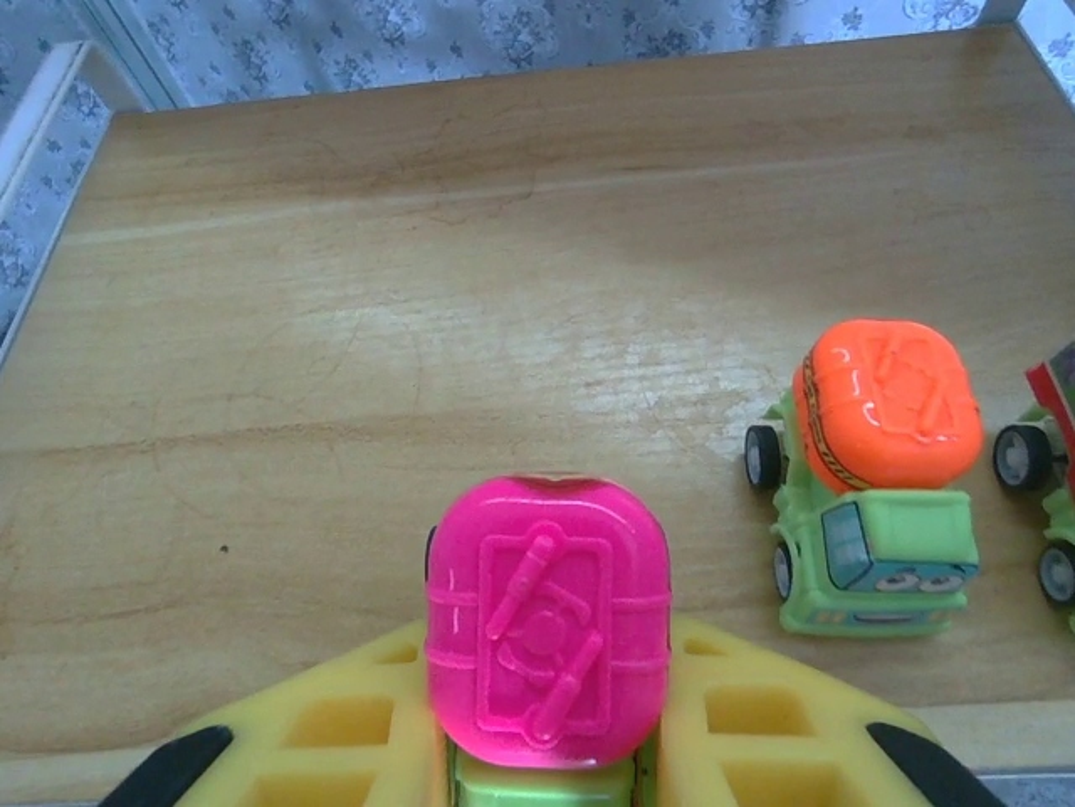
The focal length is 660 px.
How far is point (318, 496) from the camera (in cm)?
14.3
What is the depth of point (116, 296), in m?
0.177
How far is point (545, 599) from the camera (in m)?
0.064
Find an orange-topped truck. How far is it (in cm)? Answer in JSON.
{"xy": [860, 449], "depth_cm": 10.2}
